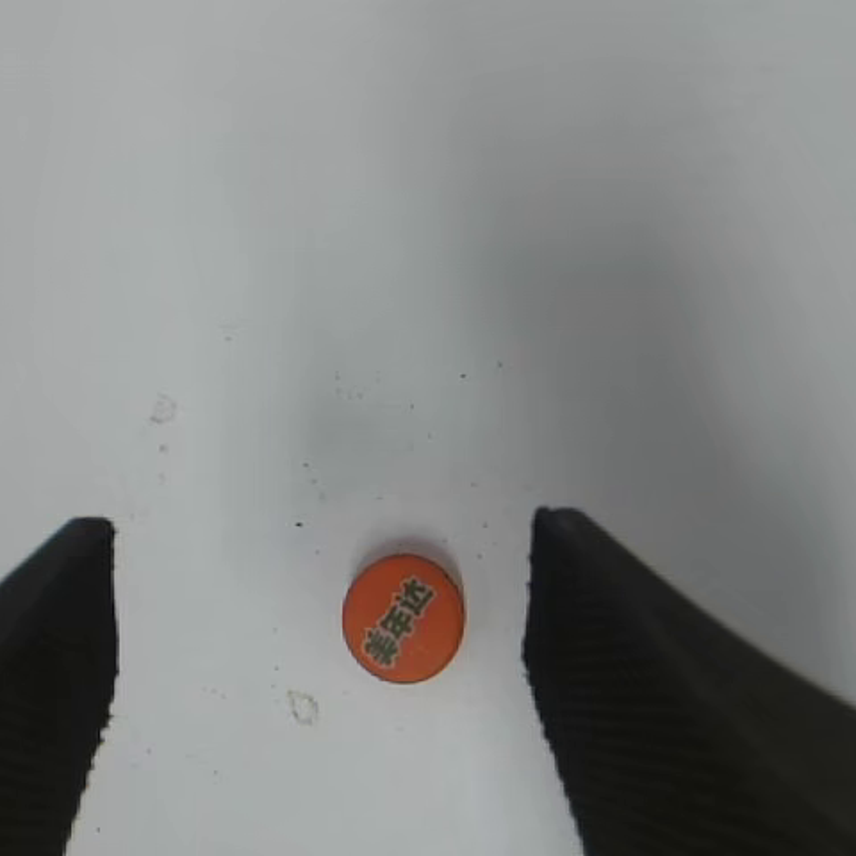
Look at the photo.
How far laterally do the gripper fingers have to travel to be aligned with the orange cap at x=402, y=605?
right by 0.019 metres

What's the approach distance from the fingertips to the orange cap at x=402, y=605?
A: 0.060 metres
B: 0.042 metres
A

